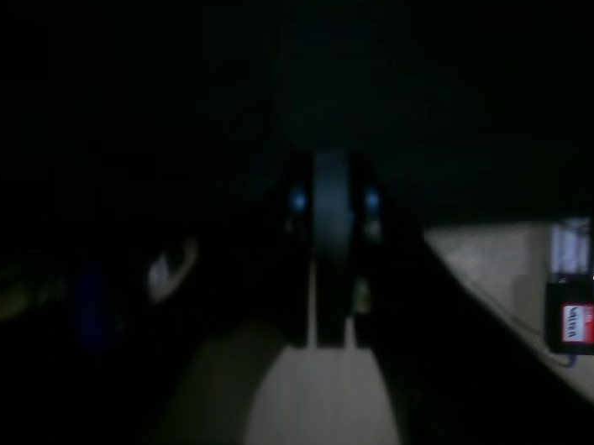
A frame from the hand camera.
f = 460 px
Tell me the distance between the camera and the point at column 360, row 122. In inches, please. approximately 6.0 inches
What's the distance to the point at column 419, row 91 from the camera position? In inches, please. approximately 5.7 inches
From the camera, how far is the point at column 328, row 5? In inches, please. approximately 5.6 inches
